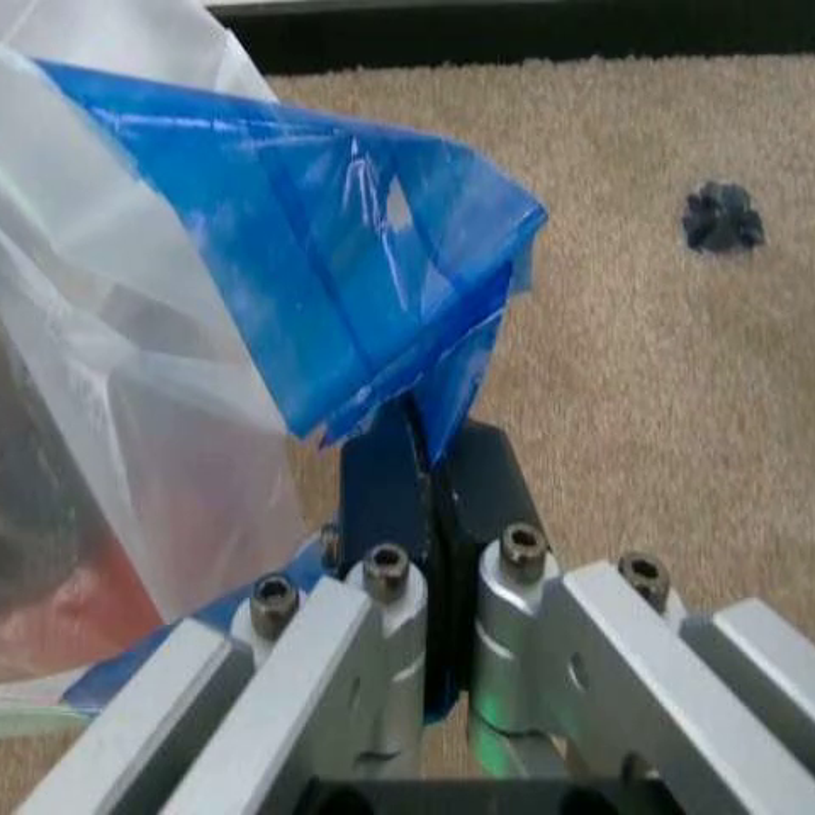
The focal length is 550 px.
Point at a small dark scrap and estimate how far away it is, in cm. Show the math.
Pixel: (720, 218)
Edge pixels: (681, 221), (757, 213)
Apparent size = √((757 − 681)² + (221 − 213)²) = 76 px
Real size ≈ 5.6 cm
Depth = focal length × real size / apparent size = 550 × 5.6 / 76 = 40.5 cm
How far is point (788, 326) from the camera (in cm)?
38.7
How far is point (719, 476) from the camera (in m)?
0.351
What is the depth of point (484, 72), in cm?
48.7
